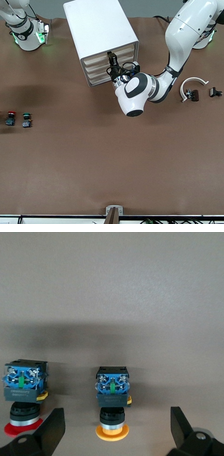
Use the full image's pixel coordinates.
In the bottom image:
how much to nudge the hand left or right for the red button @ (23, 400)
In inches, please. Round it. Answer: 4 inches left, roughly.
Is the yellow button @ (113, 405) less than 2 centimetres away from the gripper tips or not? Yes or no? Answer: no
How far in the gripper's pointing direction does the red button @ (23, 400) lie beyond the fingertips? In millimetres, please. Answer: 25 millimetres or so.
